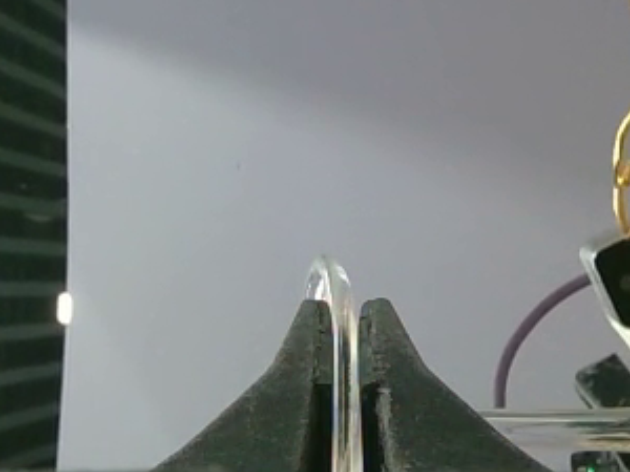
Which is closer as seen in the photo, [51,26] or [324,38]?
[324,38]

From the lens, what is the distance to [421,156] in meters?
0.94

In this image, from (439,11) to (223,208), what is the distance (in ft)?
1.14

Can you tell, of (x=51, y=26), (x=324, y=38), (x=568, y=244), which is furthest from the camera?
(x=51, y=26)

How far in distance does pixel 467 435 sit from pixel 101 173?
1.00m

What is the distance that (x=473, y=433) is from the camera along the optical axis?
0.278ft

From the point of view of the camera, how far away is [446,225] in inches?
36.73

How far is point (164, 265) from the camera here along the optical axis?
3.335ft

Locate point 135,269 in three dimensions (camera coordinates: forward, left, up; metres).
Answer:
(1.026, 0.219, -0.041)

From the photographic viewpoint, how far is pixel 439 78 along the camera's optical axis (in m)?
0.94

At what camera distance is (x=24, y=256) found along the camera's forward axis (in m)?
3.02

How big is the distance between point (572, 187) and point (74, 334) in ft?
2.05

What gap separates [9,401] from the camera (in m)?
2.92

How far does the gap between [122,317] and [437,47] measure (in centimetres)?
50.1

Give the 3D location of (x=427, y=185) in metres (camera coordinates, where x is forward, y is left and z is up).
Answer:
(0.940, -0.129, 0.058)

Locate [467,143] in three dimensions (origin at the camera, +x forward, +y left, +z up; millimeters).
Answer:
(930, -174, 105)

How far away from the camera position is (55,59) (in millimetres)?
3236

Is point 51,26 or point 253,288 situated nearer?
point 253,288

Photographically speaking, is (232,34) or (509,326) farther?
(232,34)

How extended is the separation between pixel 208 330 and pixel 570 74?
1.689 ft

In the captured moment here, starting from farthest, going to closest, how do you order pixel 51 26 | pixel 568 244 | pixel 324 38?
pixel 51 26 > pixel 324 38 > pixel 568 244

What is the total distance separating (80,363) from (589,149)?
661 mm

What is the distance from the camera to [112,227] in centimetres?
103.6
